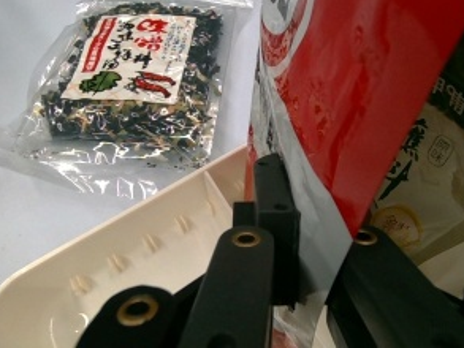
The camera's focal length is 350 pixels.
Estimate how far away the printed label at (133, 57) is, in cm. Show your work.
Physical size ~ 9.7 cm
Edges: (83, 55), (186, 60)
Size in pixels = sqrt((186 - 83)**2 + (60 - 55)**2) = 103 px
Distance from the camera = focal length * physical size / size in pixels = 350 * 9.7 / 103 = 33.0 cm
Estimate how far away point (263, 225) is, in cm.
7.8
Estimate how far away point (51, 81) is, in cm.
31.1
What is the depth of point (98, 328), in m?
0.053
